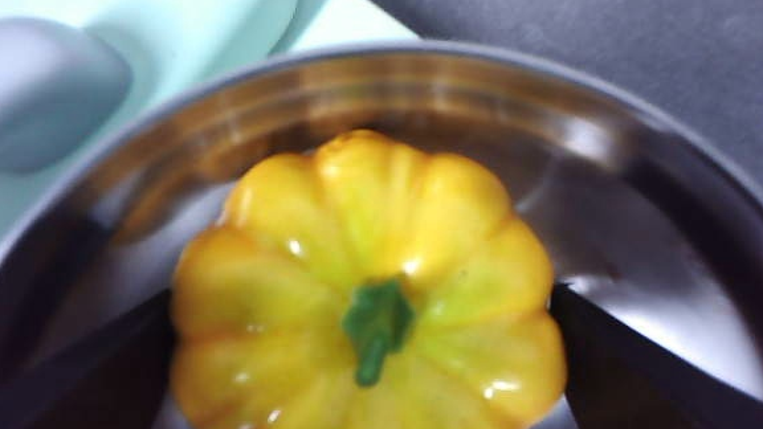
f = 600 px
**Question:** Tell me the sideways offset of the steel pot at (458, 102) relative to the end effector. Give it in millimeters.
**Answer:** Around 17mm right.

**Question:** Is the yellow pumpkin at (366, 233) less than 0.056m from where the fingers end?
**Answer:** yep

